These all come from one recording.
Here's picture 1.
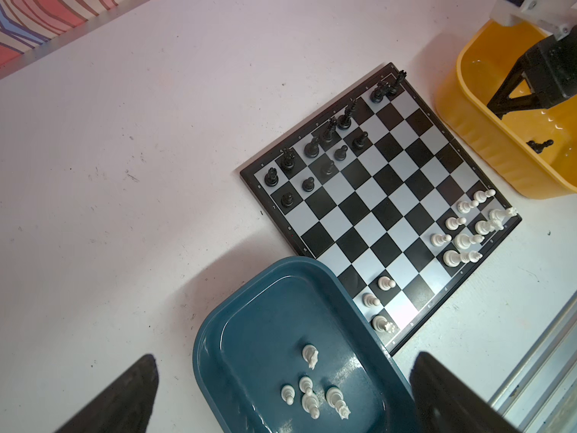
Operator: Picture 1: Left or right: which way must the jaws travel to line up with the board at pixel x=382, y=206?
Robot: Right
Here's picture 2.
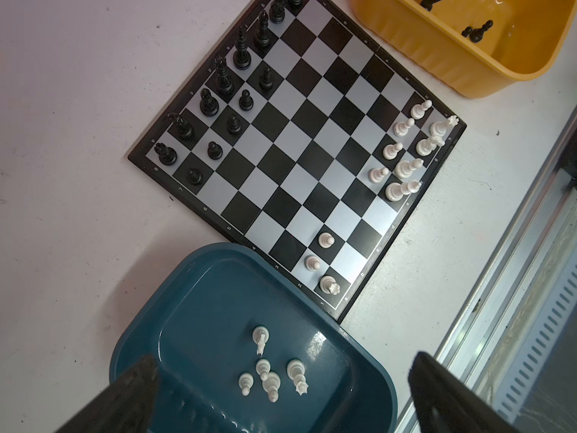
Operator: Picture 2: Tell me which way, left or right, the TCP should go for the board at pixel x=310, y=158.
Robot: Right
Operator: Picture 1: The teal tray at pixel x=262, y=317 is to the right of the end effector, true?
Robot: No
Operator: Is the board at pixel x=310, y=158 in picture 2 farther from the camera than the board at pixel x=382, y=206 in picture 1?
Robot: No
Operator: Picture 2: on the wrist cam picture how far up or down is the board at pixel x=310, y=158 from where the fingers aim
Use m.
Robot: Up by 0.020 m
